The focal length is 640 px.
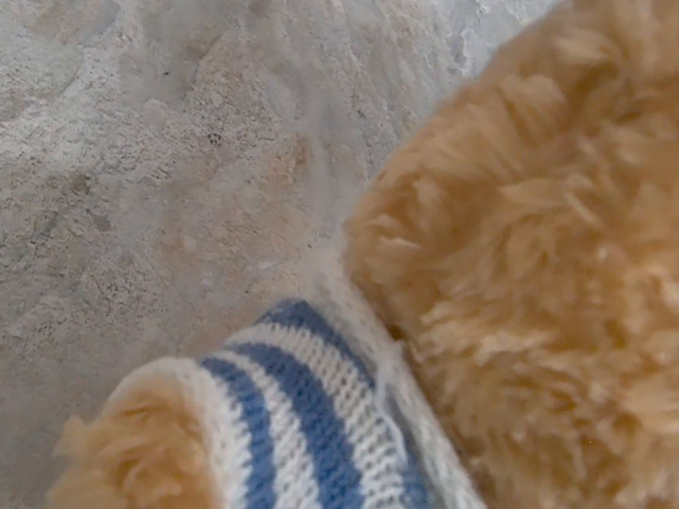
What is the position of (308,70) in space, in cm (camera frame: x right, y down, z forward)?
(-1.6, -7.4, 27.7)

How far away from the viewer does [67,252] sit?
0.179m

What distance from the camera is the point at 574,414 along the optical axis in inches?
4.24

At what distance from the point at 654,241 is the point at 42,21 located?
6.71 inches

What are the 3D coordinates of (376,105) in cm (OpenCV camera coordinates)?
(1.4, -6.5, 31.0)

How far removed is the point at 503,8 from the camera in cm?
42.4

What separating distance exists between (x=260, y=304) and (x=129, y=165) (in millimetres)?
69

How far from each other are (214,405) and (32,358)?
9.7 centimetres

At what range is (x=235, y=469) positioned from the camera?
3.70 inches

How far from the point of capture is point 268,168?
0.819 feet

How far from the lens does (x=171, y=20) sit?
8.77 inches

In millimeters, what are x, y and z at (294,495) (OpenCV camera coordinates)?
(-8, 34, 100)

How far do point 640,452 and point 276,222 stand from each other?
0.163 m

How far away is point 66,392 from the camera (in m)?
0.174

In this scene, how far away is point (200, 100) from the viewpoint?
0.748ft

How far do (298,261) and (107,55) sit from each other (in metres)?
0.104

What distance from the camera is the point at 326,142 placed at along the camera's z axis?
278 millimetres

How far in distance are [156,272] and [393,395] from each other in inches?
4.42
